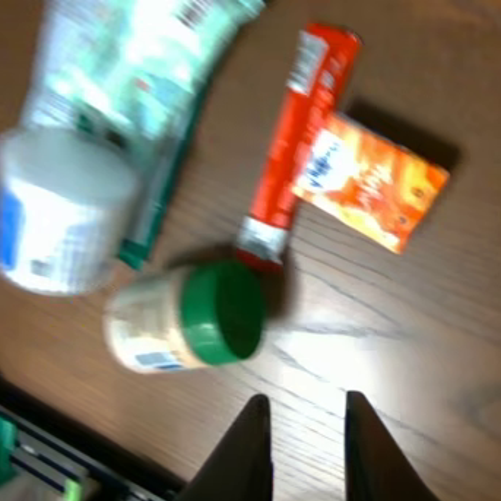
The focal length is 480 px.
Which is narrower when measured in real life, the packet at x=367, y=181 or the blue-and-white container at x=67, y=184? the packet
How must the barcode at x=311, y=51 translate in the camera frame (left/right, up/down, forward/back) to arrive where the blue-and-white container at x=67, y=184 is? left by 14.4cm; down by 7.8cm; forward by 0.1cm
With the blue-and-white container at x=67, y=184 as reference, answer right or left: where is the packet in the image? right
